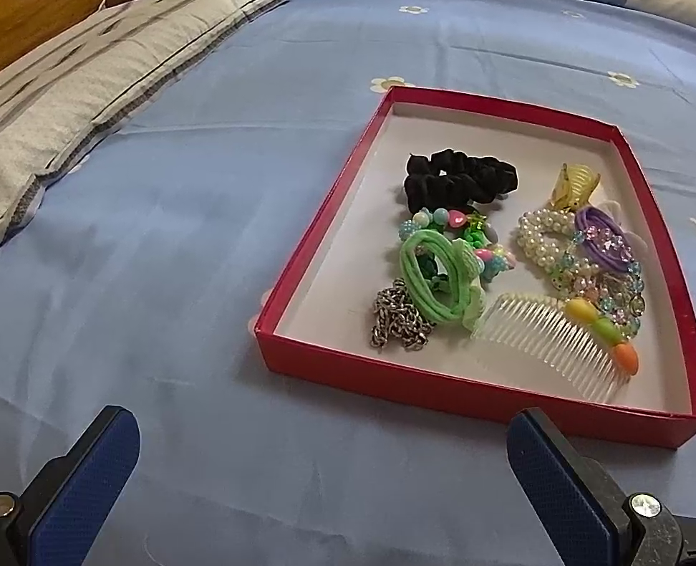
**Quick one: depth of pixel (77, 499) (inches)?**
2.8 inches

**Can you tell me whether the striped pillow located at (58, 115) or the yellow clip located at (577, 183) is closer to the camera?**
The yellow clip

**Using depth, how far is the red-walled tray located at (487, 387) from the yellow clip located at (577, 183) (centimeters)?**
16.7 centimeters

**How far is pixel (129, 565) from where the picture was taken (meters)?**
0.140 meters

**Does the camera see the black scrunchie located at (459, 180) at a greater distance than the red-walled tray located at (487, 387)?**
Yes

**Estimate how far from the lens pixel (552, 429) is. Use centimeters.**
9.5 centimeters

